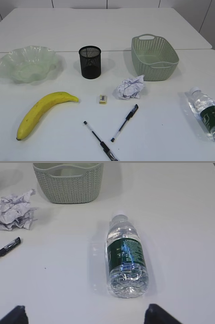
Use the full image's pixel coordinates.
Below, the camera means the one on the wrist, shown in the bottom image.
[request] I need to center on the bottle seen at (124, 261). Shift left or right?
[reply] The bottle seen at (124, 261)? right.
[request] What depth would a depth sensor at the camera report for the bottle seen at (124, 261)?
[reply] Roughly 34.4 cm from the viewpoint.
